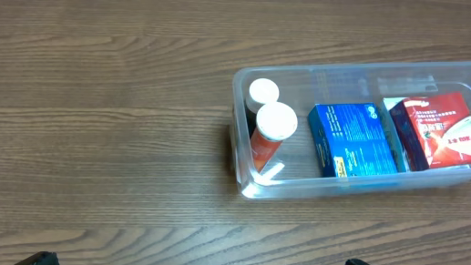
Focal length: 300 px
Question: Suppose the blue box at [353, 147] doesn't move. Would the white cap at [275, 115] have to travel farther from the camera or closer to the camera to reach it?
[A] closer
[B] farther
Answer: B

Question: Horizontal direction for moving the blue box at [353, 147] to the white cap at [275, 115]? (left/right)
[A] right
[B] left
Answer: B

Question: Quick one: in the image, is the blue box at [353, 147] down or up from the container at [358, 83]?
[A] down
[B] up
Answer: A

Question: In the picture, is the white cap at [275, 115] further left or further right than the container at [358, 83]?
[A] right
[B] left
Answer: B

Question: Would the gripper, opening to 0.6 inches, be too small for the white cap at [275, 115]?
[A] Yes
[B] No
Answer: A

